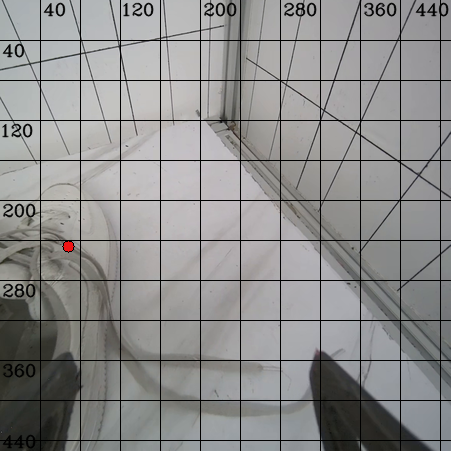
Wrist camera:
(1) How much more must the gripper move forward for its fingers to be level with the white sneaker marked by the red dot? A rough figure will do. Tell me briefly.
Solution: 130 millimetres from the fingertips.
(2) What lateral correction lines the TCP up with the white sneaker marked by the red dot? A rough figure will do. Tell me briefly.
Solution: Maybe 110 millimetres left.
